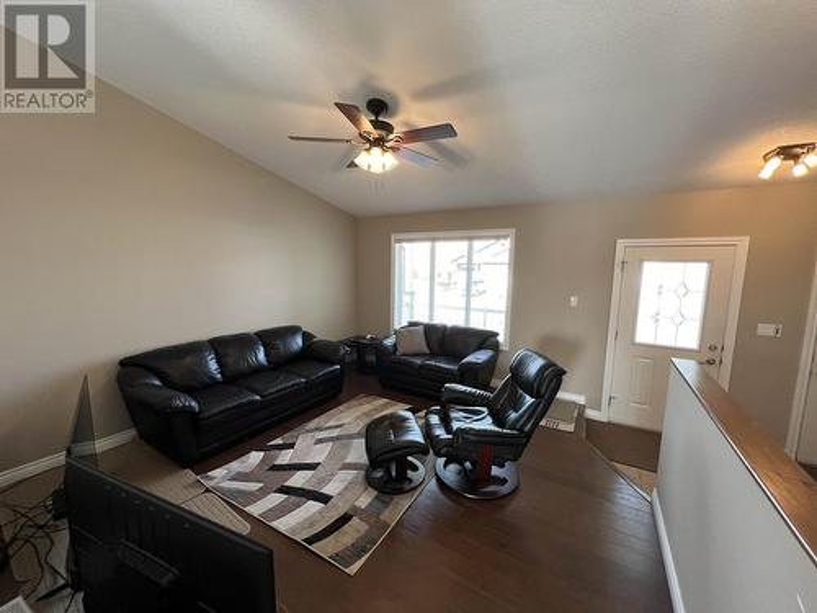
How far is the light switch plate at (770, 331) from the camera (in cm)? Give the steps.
Edges: (756, 329), (781, 331)
Real size ≈ 22.9 cm
Size in pixels = sqrt((781 - 756)^2 + (331 - 329)^2) = 25 px
Focal length ≈ 330 px
Distance = focal length * real size / size in pixels = 330 * 22.9 / 25 = 302.3 cm
